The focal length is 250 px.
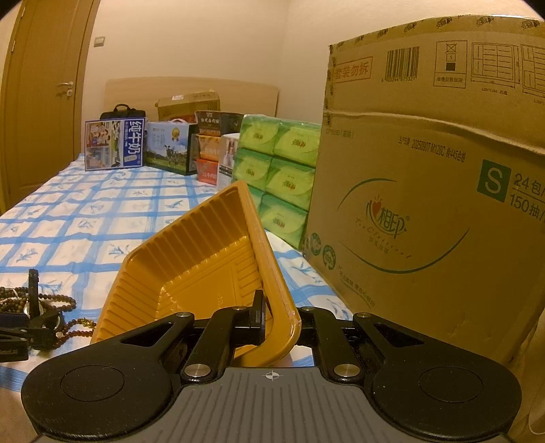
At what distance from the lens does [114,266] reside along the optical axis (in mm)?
369

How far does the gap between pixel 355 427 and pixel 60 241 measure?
0.583 metres

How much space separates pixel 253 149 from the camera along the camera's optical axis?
1.900ft

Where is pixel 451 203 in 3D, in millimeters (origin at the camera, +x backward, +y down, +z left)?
(-191, -28, -164)

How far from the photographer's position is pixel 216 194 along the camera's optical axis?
0.314 meters

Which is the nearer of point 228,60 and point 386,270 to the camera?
point 386,270

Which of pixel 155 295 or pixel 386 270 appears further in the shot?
pixel 155 295

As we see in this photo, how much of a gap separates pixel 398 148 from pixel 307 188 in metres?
0.246

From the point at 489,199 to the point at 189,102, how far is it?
170.3 centimetres

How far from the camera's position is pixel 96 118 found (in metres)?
1.430

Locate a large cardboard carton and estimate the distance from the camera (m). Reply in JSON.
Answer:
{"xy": [426, 204], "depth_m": 0.219}

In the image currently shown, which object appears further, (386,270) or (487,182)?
(386,270)

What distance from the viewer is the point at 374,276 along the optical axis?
305 mm

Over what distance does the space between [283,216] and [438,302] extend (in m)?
0.370

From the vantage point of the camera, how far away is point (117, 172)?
898 mm

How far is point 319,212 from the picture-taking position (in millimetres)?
435

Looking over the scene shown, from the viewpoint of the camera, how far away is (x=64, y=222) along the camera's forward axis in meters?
0.464

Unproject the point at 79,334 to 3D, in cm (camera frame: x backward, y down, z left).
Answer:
(-23.0, 12.2, 23.7)
